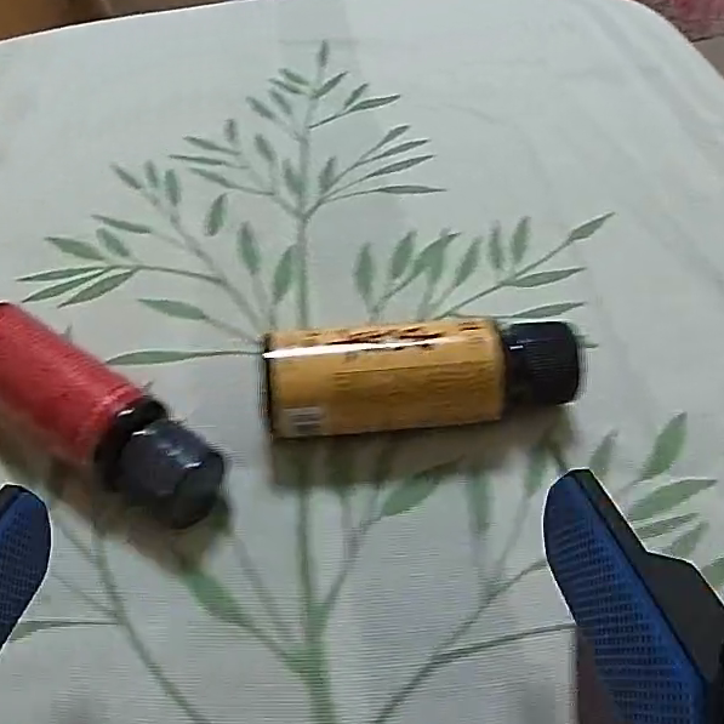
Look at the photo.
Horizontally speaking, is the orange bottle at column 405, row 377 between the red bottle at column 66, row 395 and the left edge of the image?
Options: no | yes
no
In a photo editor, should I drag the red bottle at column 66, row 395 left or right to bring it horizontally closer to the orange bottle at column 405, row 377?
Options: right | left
right
